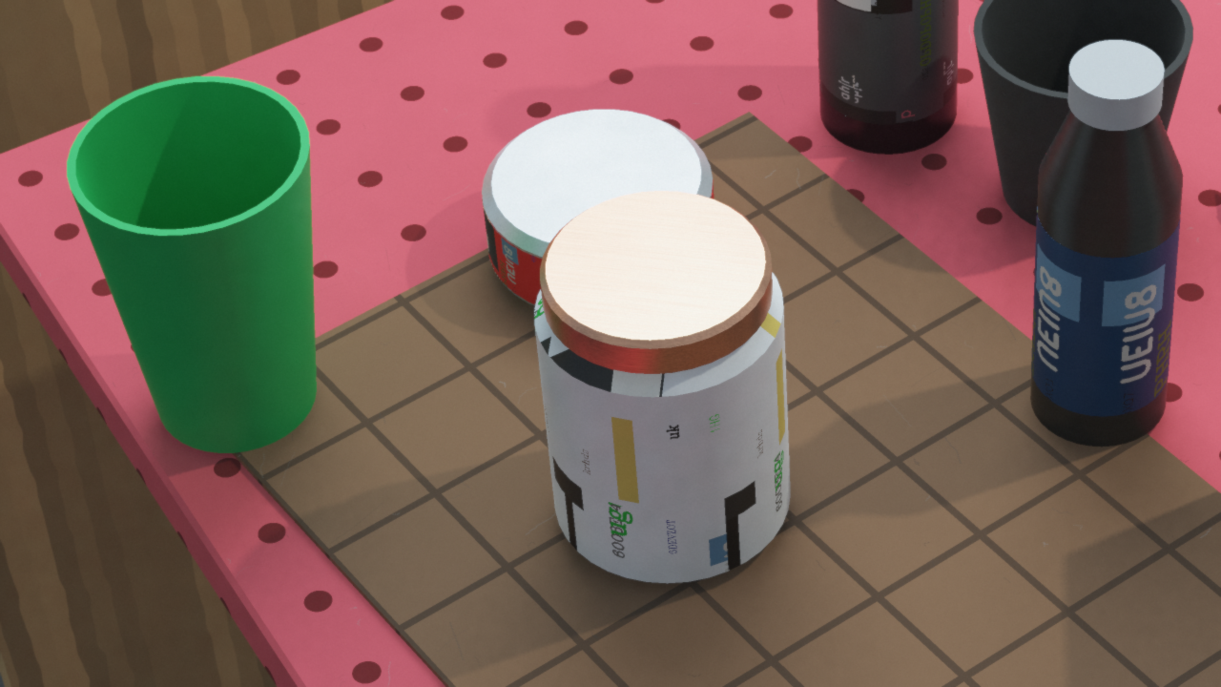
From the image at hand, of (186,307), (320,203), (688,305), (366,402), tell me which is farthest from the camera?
(320,203)

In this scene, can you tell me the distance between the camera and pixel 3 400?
1584 millimetres

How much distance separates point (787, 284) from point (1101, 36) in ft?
0.498

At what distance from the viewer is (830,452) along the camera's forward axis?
44.43 inches

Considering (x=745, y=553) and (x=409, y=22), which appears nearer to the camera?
(x=745, y=553)

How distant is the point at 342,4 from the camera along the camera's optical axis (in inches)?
60.73

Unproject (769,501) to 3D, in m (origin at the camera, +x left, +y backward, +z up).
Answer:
(-0.053, -1.079, -0.052)

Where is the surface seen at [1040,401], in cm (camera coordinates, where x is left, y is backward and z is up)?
(-14.9, -112.6, -2.0)

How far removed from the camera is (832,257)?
1201mm

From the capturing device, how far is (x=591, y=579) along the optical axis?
3.586ft

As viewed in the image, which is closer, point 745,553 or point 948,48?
point 745,553

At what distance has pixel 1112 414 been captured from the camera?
3.646 feet

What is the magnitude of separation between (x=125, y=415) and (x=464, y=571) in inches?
5.97

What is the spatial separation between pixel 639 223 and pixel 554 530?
0.401 ft

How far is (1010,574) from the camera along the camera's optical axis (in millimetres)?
1082

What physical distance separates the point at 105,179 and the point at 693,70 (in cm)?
27.5

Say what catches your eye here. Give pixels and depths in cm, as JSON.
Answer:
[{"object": "jar", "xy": [664, 386], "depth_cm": 102.1}]

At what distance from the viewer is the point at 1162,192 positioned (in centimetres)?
105.2
